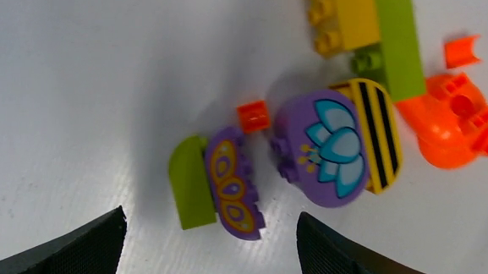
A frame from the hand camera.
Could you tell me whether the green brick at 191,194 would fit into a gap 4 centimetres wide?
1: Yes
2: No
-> 1
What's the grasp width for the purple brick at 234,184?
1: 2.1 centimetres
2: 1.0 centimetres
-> 1
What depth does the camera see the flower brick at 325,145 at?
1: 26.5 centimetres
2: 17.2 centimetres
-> 2
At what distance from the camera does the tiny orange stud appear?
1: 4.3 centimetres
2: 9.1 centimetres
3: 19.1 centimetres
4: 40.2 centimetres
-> 3
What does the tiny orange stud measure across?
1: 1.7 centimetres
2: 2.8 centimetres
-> 1
